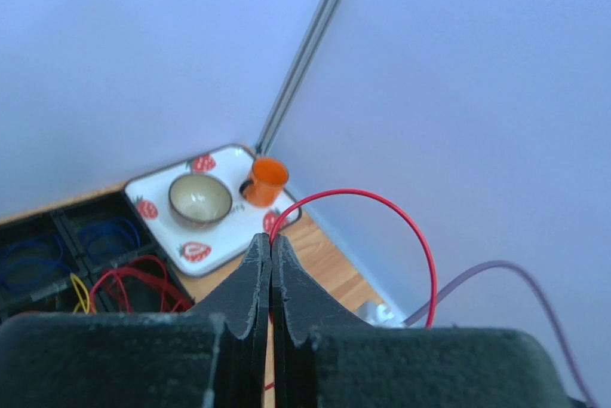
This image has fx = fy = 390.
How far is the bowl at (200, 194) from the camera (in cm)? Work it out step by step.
Actual size ≈ 12.8 cm
Edge pixels: (169, 200), (232, 200)
Size in pixels = 232 − 169 = 63 px
Distance = focal length × actual size / size in pixels = 390 × 12.8 / 63 = 79.2 cm
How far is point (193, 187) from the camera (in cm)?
82.0
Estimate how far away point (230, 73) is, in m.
0.788
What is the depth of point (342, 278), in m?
0.871
